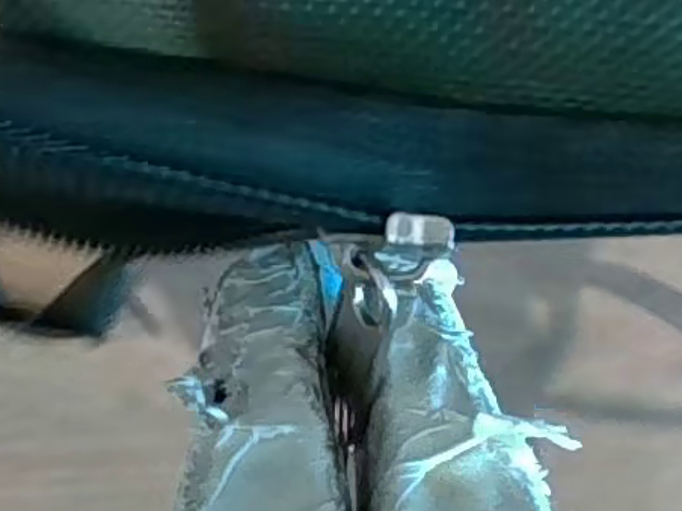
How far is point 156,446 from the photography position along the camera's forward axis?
317 millimetres

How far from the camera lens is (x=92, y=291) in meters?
0.279

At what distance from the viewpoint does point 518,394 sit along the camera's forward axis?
0.282 m

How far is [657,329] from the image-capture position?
262 mm

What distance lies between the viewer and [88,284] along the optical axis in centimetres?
27.9

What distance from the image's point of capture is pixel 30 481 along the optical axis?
13.28 inches

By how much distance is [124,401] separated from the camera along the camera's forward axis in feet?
1.012

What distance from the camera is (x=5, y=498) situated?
34.5 centimetres

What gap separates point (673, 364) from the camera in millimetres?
267
